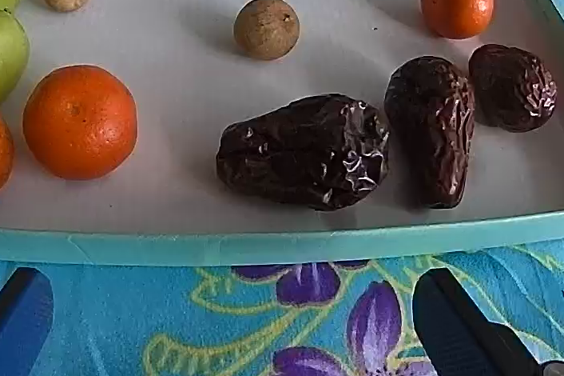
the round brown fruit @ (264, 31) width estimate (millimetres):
25
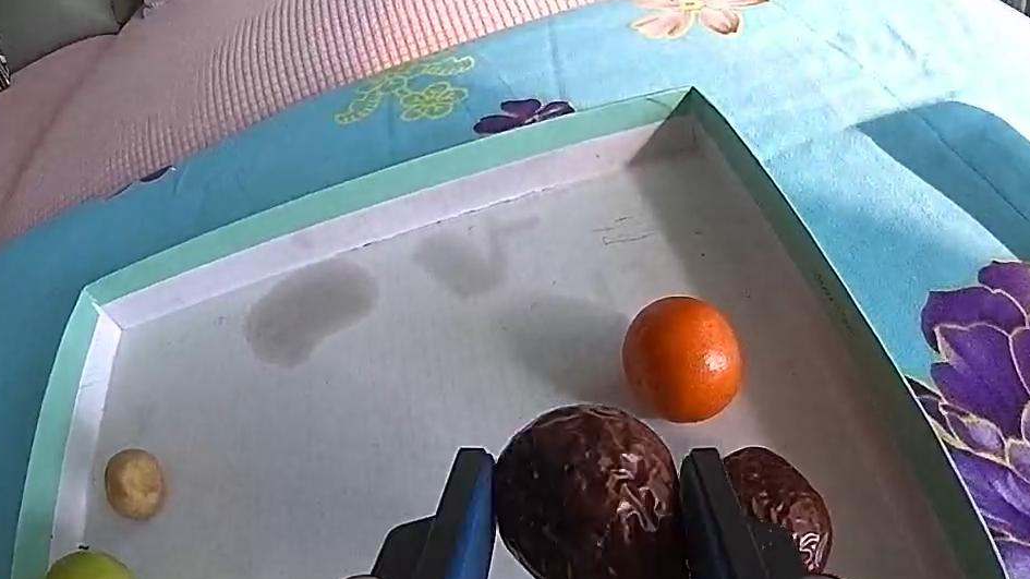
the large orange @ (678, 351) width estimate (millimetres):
33
